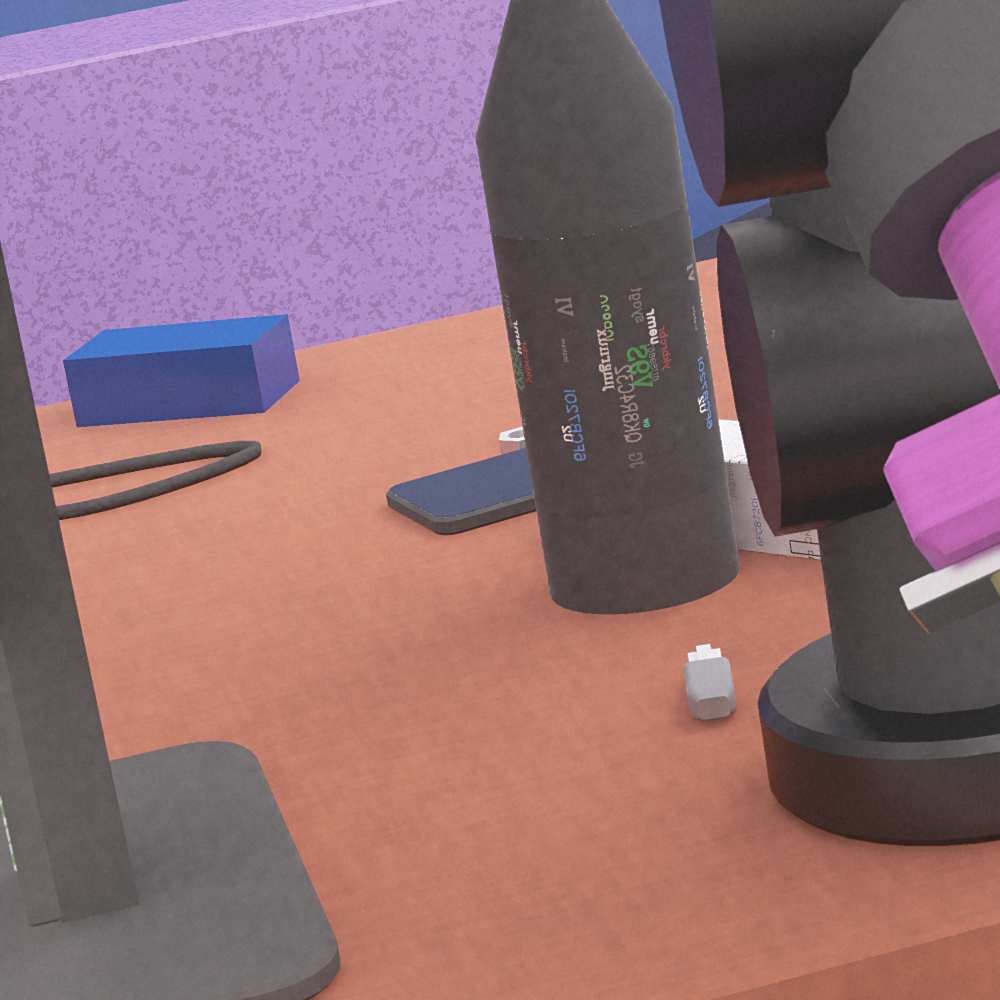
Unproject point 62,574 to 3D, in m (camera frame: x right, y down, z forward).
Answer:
(-0.135, 0.023, 1.013)

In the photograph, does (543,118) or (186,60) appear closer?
(543,118)

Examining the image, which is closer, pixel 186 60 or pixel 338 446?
pixel 338 446

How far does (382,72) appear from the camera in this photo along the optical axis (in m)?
3.236

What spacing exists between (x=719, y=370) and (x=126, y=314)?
5.664 feet

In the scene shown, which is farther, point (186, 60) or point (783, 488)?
point (186, 60)

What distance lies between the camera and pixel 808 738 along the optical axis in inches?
40.55

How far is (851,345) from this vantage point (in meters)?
0.980

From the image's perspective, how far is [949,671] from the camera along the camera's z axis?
1.023 metres

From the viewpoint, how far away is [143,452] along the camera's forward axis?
5.251 ft

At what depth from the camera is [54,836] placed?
40.74 inches

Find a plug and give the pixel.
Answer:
(709, 684)

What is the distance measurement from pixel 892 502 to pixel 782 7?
1.118 ft

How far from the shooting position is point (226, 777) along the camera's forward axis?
3.745 feet

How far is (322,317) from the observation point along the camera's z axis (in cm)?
328.3

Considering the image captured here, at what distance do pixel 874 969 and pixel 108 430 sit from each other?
2.549ft

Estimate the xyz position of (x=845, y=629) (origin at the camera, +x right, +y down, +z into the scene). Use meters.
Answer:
(0.110, 0.041, 1.041)

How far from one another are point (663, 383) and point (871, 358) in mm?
266
